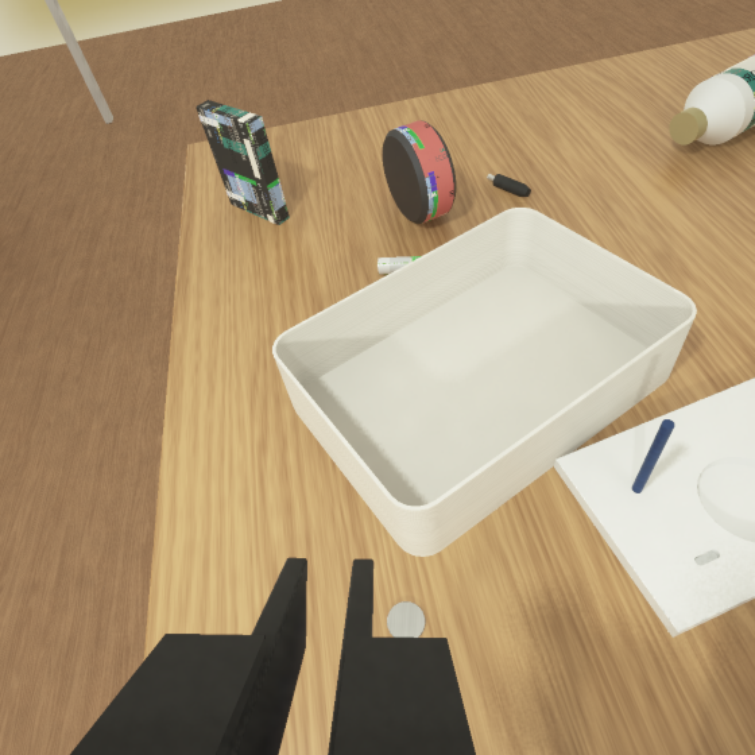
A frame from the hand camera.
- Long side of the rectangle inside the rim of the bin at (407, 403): 226 millimeters
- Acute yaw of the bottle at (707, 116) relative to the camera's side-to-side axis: 34 deg
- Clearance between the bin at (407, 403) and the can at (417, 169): 71 millimeters
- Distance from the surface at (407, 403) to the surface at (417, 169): 208 millimeters
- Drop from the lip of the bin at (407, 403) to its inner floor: 56 millimeters
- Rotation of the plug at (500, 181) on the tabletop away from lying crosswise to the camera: 47 deg
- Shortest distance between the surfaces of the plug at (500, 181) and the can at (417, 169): 62 millimeters
